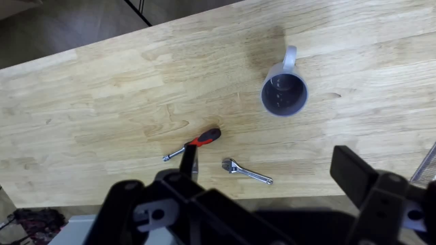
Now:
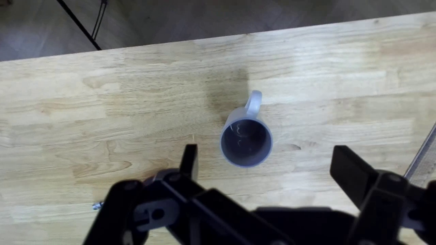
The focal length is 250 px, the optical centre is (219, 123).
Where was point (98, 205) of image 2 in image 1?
[167, 157]
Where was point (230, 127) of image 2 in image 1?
[270, 82]
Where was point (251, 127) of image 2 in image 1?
[290, 81]
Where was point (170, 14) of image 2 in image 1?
out of view
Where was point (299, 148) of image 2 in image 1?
[340, 96]
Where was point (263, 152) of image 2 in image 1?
[300, 104]
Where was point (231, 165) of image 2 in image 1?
[274, 117]
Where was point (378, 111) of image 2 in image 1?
[424, 51]
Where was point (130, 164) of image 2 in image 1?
[187, 122]
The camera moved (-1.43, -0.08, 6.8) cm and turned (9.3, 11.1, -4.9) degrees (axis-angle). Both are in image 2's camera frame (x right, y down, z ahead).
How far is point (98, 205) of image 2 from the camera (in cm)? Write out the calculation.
In image 1: (167, 157)
Lens distortion: small
With the camera's turn undone = (167, 157) rotated by (-9.3, -11.1, 4.9) degrees = (106, 196)
Shift in y = 196 - 205 = -9 px, too small to triangulate
Depth ≈ 58.8 cm
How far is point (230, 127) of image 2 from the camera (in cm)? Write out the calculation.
In image 1: (270, 82)
Lens distortion: small
With the camera's turn undone = (270, 82) rotated by (-9.3, -11.1, 4.9) degrees = (222, 126)
Shift in x = 222 - 230 = -8 px, too small to triangulate
Depth ≈ 51.2 cm
